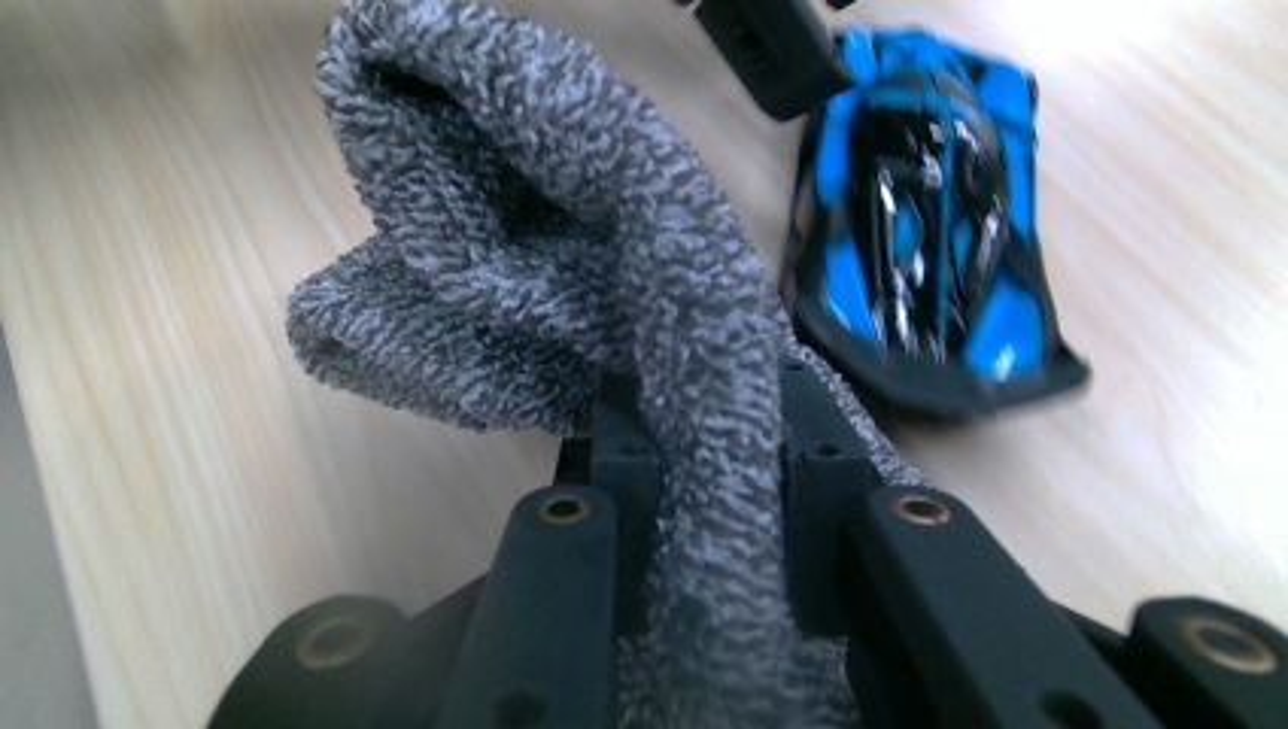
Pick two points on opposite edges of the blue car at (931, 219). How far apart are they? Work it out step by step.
Physical size: about 6.7 cm
Endpoints: (787, 245), (1032, 201)
Size in pixels = sqrt((1032 - 787)^2 + (245 - 201)^2) = 249 px
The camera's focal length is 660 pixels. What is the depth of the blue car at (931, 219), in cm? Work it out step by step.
Depth = focal length * physical size / size in pixels = 660 * 6.7 / 249 = 17.8 cm
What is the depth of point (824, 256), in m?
0.167
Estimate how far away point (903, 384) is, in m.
0.147
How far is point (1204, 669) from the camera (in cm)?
5.2
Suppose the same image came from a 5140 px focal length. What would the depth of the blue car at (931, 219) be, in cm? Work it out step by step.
Depth = focal length * physical size / size in pixels = 5140 * 6.7 / 249 = 138.3 cm
